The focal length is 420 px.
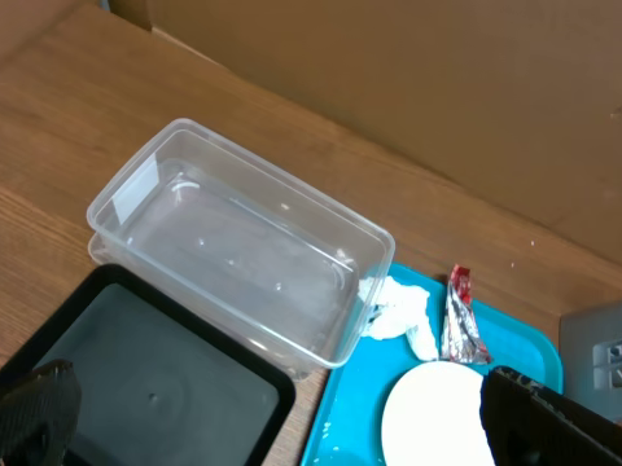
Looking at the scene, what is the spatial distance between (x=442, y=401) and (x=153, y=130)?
21.51 inches

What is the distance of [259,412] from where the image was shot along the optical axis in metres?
0.471

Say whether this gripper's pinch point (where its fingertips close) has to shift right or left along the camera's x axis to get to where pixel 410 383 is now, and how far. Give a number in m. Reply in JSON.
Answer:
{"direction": "right", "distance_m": 0.130}

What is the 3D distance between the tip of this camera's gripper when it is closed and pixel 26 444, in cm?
5.1

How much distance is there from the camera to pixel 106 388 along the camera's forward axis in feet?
1.435

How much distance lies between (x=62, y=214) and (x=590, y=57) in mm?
666

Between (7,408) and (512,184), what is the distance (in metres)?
0.741

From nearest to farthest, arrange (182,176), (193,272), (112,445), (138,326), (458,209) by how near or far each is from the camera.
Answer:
1. (112,445)
2. (138,326)
3. (193,272)
4. (182,176)
5. (458,209)

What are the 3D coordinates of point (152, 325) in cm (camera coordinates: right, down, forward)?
(-18.7, 10.9, 48.2)

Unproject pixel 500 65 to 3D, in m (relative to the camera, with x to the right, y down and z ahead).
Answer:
(0.242, -0.215, 0.554)

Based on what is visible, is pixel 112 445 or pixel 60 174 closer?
pixel 112 445

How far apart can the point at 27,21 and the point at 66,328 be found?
1.572ft

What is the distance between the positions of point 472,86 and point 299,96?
0.898ft

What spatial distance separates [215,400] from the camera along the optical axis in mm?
464

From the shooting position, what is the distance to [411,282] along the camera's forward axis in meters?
0.607

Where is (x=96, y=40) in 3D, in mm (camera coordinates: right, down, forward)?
(-352, -316, 665)

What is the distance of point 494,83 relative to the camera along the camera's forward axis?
57.6 cm

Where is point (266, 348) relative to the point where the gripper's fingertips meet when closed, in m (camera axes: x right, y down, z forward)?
(-0.042, 0.092, 0.361)

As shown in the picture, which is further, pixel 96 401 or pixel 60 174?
pixel 60 174

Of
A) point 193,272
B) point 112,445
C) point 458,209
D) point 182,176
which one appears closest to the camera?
point 112,445

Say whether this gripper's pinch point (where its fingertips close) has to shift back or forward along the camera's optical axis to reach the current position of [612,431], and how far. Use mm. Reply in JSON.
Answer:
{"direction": "back", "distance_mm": 27}

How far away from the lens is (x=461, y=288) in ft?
1.918

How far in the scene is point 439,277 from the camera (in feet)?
2.094

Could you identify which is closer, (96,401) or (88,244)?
(96,401)

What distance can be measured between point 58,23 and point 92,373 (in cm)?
57.0

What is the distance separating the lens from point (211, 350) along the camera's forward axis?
0.489m

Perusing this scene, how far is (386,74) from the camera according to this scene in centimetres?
62.5
